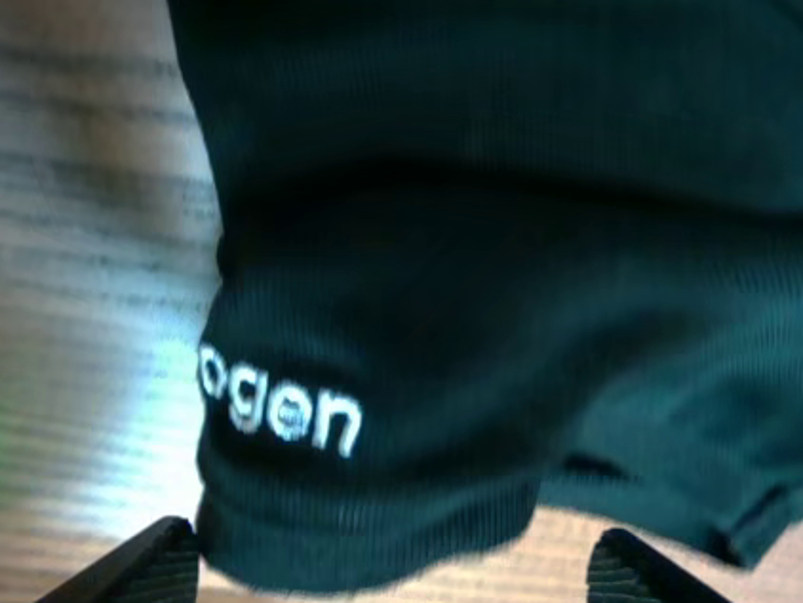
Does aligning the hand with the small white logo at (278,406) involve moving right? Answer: no
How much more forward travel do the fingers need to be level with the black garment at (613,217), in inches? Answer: 0.3
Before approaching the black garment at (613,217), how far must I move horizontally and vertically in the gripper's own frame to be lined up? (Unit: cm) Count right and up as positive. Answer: 2.9, 5.0
